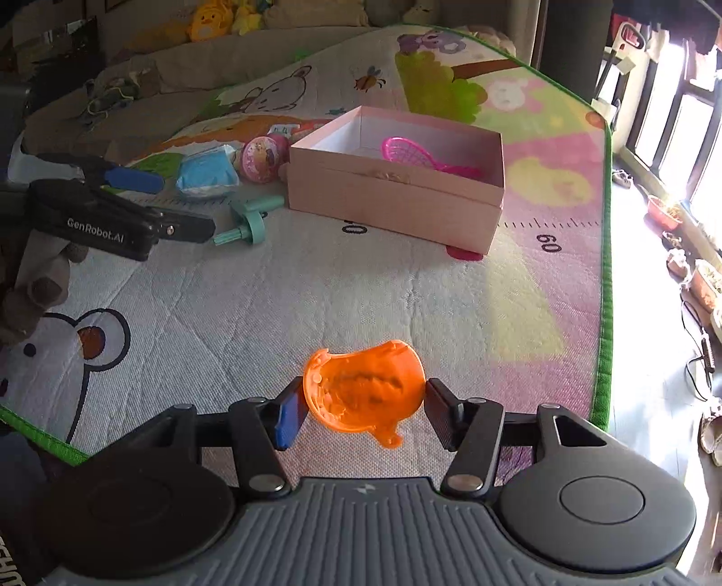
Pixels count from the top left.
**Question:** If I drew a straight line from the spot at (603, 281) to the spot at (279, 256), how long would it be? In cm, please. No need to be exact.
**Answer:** Approximately 30 centimeters.

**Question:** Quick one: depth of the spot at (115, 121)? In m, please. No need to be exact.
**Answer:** Approximately 1.02 meters.

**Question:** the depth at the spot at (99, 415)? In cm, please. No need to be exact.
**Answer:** Approximately 16 centimeters.

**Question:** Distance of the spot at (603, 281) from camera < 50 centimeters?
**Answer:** Yes.

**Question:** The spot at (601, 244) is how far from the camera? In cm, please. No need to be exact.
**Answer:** Approximately 30 centimeters.

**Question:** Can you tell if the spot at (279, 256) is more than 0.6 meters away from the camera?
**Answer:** No.

